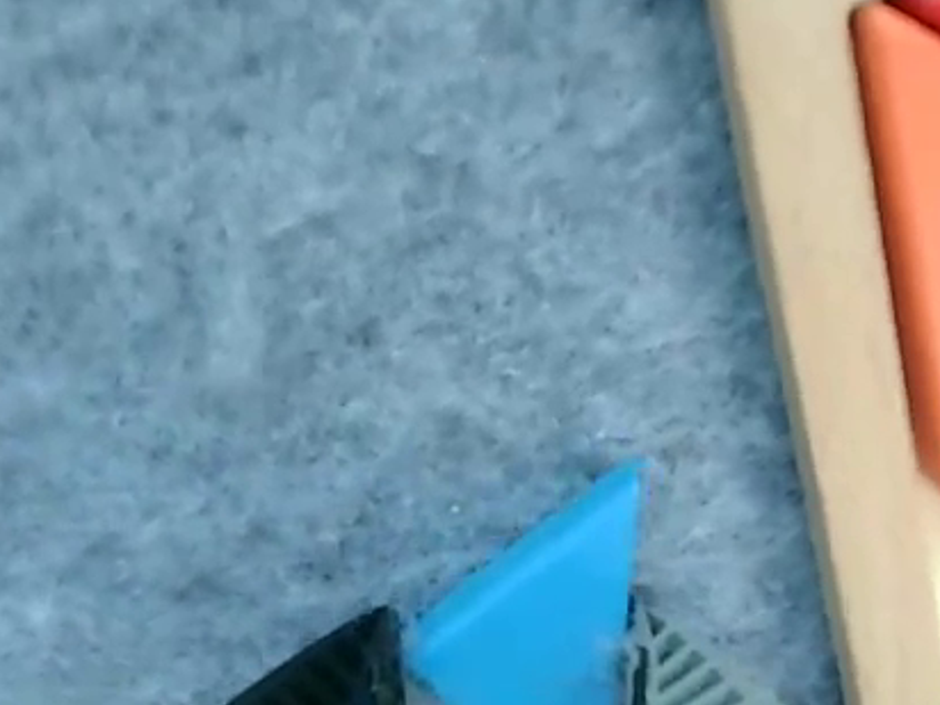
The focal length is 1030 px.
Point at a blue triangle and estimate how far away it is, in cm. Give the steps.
Position in the image: (537, 628)
Edge pixels: (413, 623), (624, 645)
Span in pixels = √((624 − 413)² + (645 − 623)²) = 212 px
Real span ≈ 2.3 cm
Distance from the camera = focal length × real span ÷ span in pixels = 1030 × 2.3 ÷ 212 = 11.2 cm
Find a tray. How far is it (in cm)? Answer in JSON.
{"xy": [776, 265], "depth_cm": 9.4}
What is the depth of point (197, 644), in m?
0.117
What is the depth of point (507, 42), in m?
0.094
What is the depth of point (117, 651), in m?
0.118
